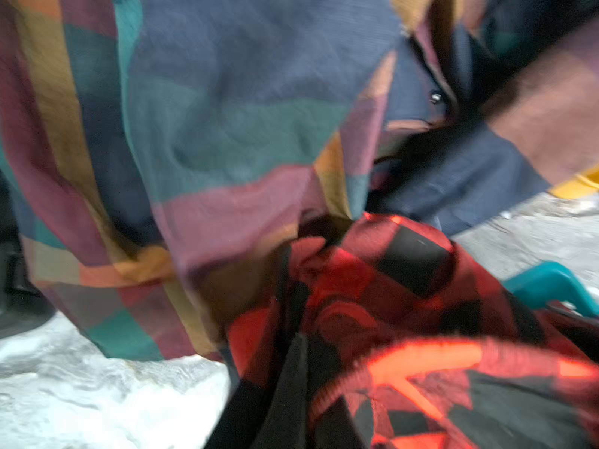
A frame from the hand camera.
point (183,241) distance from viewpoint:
14 cm
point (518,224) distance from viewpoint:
44 cm
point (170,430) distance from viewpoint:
26 cm
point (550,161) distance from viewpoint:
16 cm
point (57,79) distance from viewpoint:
19 cm
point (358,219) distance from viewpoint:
21 cm
